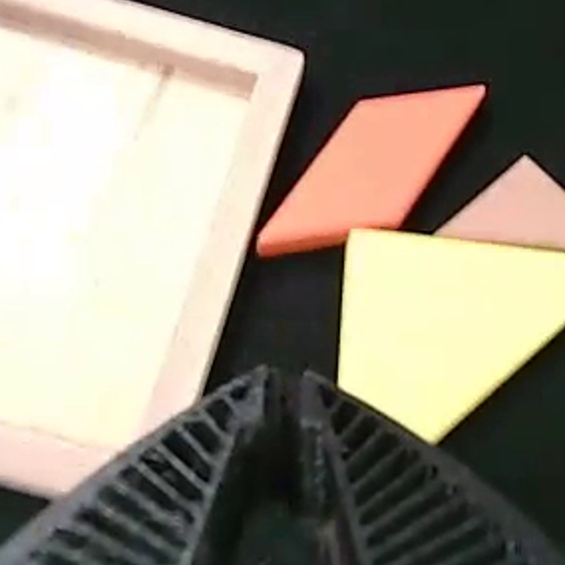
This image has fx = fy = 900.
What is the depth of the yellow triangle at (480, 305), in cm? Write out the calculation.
True size ~ 4.1 cm
Endpoints: (467, 413), (488, 243)
Size in the image = sqrt((488 - 467)**2 + (413 - 243)**2) = 171 px
Depth = focal length * true size / size in the image = 900 * 4.1 / 171 = 21.6 cm
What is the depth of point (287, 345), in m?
0.205
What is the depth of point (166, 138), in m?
0.221
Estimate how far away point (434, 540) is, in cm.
9.4
